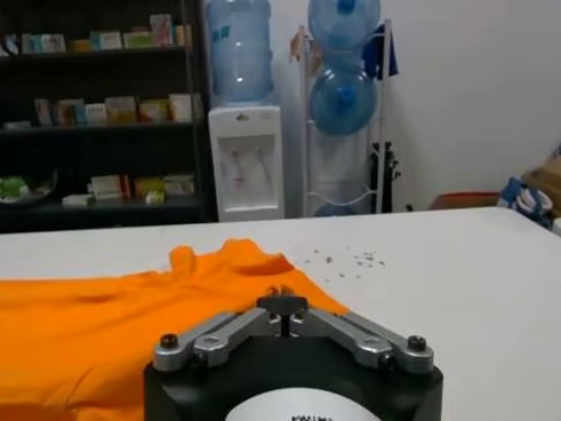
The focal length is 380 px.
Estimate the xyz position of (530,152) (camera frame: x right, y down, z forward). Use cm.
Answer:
(124.1, -28.6, 193.3)

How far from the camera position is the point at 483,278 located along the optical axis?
1.516ft

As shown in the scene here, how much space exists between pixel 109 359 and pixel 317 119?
1328mm

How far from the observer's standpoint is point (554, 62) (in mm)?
1797

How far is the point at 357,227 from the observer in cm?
61.3

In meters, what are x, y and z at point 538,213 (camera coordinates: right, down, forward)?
(1.111, 0.013, 1.674)

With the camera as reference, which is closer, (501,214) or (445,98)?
(501,214)

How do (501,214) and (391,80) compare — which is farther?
(391,80)

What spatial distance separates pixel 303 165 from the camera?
1.88m

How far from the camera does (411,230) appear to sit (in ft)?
1.96

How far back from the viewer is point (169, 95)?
1674 mm

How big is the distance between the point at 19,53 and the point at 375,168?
1.64 meters

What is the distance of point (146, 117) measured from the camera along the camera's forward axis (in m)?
1.75

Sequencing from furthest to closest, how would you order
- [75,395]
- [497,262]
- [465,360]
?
[497,262] > [465,360] > [75,395]

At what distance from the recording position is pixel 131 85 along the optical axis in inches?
71.52

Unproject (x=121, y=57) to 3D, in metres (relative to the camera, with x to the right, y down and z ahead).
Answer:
(-0.755, -0.723, 1.759)

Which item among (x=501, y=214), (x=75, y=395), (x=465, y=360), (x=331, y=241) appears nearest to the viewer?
(x=75, y=395)

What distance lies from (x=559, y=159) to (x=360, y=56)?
1.11m

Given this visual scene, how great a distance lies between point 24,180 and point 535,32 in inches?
99.63

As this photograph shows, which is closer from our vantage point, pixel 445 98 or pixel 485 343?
pixel 485 343

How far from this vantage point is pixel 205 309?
0.42 m

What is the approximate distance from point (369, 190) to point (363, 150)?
204 millimetres

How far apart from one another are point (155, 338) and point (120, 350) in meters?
0.04
